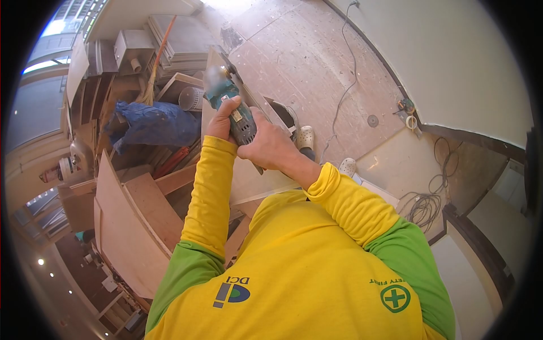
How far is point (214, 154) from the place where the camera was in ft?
1.028

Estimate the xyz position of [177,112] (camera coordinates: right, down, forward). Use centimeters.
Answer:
(-59.1, -36.3, 92.9)

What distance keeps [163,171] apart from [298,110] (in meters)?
1.389

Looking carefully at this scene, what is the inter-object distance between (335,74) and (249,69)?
0.631 meters

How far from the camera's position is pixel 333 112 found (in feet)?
3.658

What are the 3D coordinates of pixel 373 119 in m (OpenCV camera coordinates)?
(0.700, -0.362, 1.039)

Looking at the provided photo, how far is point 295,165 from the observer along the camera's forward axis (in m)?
0.285

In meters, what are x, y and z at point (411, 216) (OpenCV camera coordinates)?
(1.220, 0.391, 1.143)

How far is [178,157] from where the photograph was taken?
55.65 inches

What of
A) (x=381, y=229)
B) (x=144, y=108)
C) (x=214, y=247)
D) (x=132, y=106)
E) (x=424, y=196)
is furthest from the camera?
(x=424, y=196)

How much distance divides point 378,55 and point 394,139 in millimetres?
650

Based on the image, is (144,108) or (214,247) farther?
(144,108)

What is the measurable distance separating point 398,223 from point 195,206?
0.369 m

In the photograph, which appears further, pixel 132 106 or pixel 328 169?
pixel 132 106

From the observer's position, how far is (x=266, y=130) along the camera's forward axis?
0.307m

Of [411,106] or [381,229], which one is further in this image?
[411,106]

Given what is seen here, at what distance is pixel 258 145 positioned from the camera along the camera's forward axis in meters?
0.303

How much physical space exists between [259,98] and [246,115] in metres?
0.355

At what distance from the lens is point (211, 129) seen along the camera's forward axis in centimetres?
31.2

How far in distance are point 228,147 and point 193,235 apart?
0.188 meters

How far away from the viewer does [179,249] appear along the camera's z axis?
294 millimetres

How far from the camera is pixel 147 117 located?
68.0cm

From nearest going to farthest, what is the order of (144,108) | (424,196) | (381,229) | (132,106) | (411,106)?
1. (381,229)
2. (132,106)
3. (144,108)
4. (411,106)
5. (424,196)
